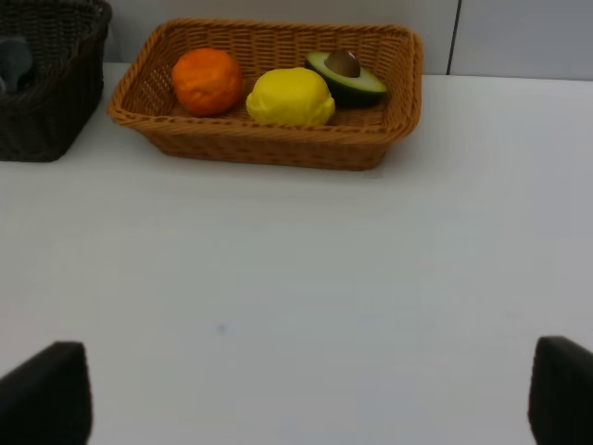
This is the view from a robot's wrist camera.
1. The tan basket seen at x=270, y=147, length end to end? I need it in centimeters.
It's 29.8 cm long.
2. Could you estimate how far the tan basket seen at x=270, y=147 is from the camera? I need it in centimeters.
Estimated at 53.3 cm.
